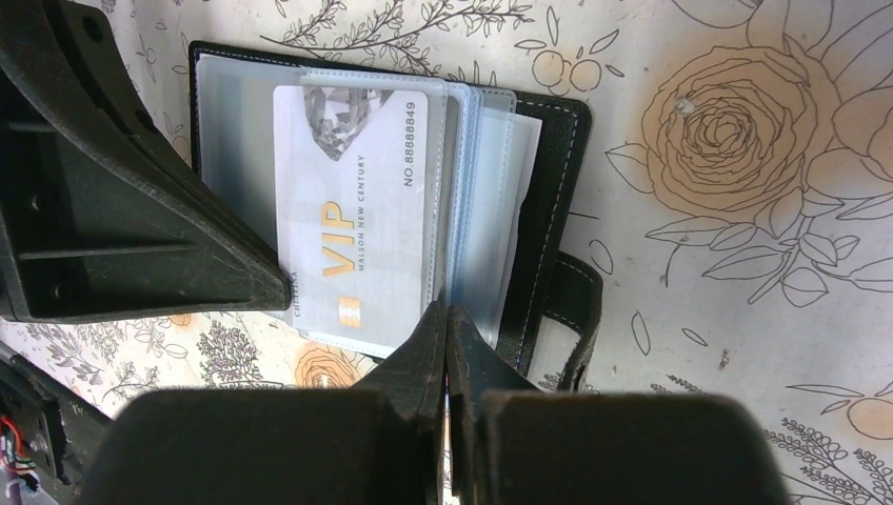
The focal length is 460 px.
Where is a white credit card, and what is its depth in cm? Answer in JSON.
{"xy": [349, 130], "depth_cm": 13.8}
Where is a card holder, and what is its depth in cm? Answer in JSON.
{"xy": [547, 273], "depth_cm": 13.5}
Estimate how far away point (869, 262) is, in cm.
10.3
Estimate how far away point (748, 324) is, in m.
0.117
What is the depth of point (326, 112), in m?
0.139
